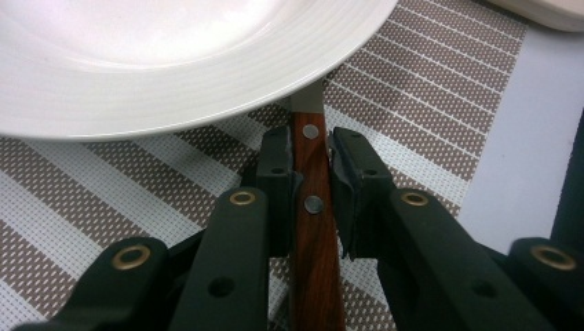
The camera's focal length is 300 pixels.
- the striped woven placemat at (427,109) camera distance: 0.12 m.
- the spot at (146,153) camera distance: 0.11 m.
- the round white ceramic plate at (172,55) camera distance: 0.12 m.
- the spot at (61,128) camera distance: 0.07 m.
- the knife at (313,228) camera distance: 0.09 m.
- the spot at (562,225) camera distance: 0.11 m.
